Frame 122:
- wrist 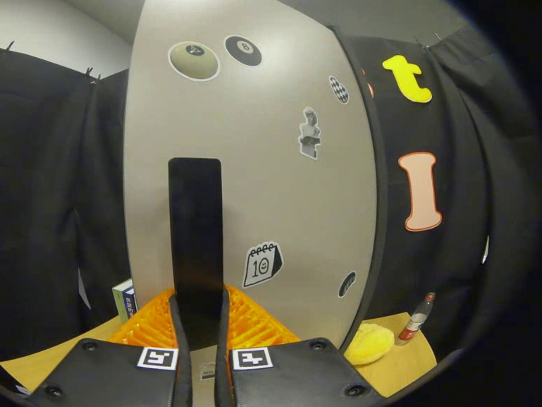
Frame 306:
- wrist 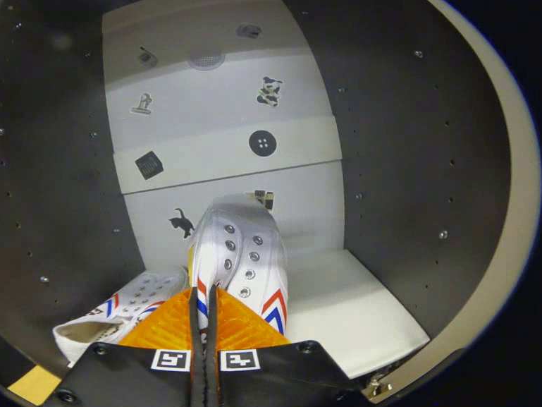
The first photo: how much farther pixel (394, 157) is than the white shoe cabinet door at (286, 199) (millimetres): 622
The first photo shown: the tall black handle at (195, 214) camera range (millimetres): 121
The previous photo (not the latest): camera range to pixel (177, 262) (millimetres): 117
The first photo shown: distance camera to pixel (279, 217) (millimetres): 197
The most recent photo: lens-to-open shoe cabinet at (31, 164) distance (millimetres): 118
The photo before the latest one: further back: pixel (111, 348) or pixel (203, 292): pixel (203, 292)
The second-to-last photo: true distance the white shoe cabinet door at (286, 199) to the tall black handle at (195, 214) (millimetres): 97
